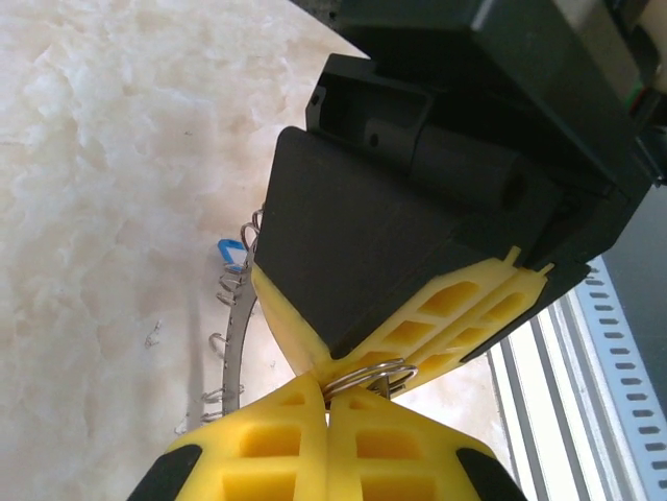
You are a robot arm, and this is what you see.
Q1. Gripper aimed at the blue tag near (228,248), within 4cm?
A1. no

